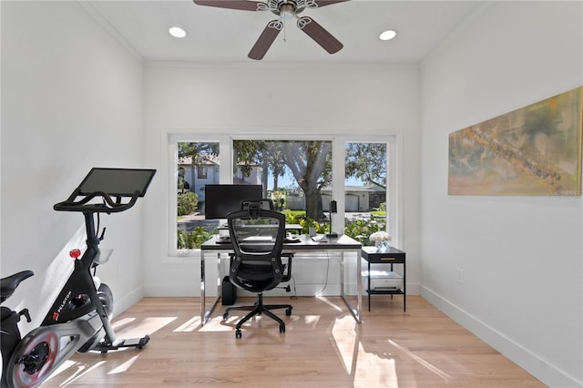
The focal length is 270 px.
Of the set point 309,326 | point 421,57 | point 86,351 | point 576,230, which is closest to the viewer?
point 576,230

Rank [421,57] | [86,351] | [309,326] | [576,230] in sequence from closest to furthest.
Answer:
[576,230], [86,351], [309,326], [421,57]

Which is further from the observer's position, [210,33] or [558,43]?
[210,33]

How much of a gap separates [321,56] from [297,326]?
2.93 m

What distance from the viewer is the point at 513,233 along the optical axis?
6.84 feet

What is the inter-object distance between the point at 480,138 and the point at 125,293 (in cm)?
385

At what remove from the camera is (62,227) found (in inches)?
85.1

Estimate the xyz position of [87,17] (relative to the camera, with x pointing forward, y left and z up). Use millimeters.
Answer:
(2453, 1823, 1578)

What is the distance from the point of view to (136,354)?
84.4 inches

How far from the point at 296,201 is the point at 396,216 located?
129 centimetres

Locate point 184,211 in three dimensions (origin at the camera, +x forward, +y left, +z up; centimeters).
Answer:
(352, 137, -23)

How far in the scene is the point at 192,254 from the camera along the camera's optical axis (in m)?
3.42

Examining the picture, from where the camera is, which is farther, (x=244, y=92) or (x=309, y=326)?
(x=244, y=92)

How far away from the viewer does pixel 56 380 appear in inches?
73.8

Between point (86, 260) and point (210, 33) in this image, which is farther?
point (210, 33)

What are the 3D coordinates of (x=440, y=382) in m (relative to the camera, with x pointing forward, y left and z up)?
(1.85, -1.00, -1.27)

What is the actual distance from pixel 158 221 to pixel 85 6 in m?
2.21

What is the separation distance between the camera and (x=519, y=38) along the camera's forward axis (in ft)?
6.70

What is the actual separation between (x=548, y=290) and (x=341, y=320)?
64.8 inches

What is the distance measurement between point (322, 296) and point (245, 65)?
2993mm

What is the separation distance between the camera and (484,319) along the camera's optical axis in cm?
237

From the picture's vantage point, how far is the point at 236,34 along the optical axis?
2766mm

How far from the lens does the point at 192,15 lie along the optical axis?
8.13ft
